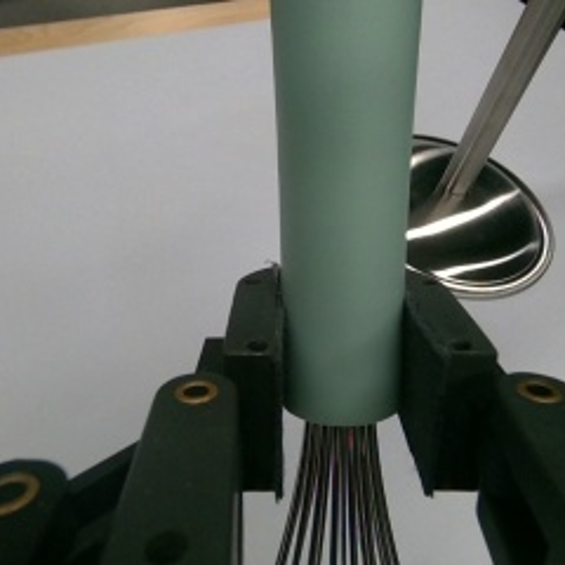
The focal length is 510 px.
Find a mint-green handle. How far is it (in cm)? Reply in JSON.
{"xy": [342, 41], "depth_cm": 7.5}
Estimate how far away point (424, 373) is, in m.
0.084
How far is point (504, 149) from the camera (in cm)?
38.6
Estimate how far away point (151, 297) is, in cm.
26.4
